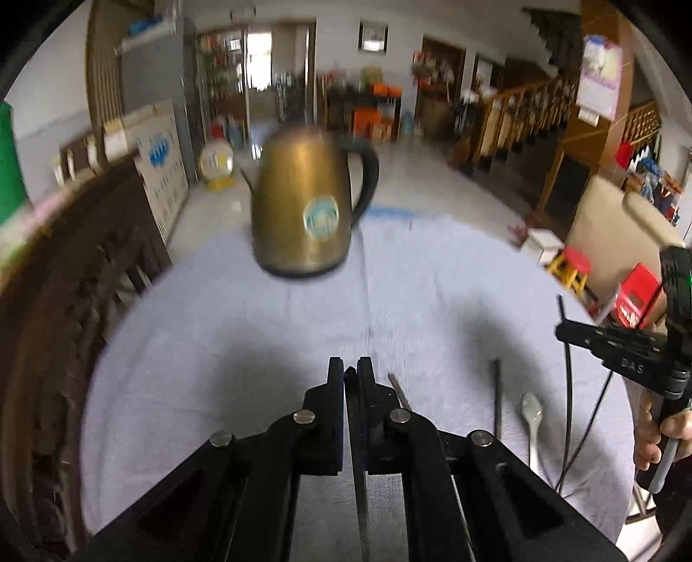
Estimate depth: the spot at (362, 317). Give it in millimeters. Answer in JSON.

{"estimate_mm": 352}

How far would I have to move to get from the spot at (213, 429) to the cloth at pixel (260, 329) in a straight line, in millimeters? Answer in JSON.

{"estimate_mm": 143}

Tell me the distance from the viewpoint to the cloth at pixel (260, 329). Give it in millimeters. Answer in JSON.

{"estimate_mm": 330}

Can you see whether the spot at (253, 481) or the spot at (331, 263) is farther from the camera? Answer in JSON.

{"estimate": "spot at (331, 263)"}

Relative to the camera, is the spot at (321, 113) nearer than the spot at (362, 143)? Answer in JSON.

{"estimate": false}

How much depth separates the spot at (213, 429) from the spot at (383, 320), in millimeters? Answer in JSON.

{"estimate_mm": 117}

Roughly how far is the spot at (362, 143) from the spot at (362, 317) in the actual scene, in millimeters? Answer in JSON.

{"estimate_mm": 288}

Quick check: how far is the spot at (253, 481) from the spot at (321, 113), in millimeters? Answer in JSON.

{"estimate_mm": 4356}

